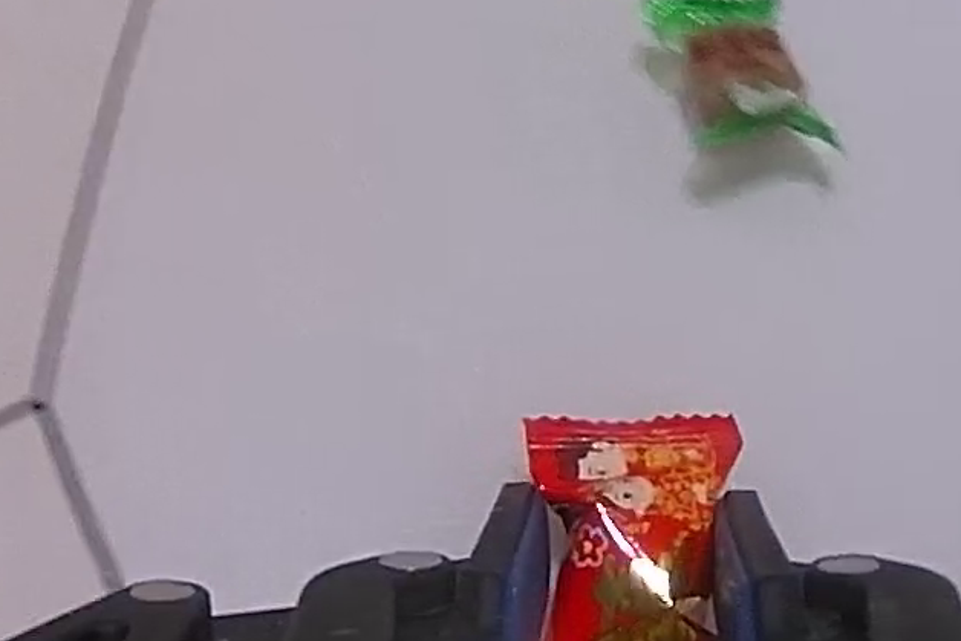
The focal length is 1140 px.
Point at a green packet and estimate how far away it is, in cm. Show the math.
Position in the image: (744, 84)
Edges: (684, 96), (787, 53)
Size in the image = sqrt((787 - 684)^2 + (96 - 53)^2) = 112 px
Physical size ≈ 2.3 cm
Distance from the camera = focal length * physical size / size in the image = 1140 * 2.3 / 112 = 23.4 cm
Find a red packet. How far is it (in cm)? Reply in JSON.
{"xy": [634, 493], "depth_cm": 15.7}
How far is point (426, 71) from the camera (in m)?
0.239
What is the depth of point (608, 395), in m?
0.201
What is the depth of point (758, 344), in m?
0.211
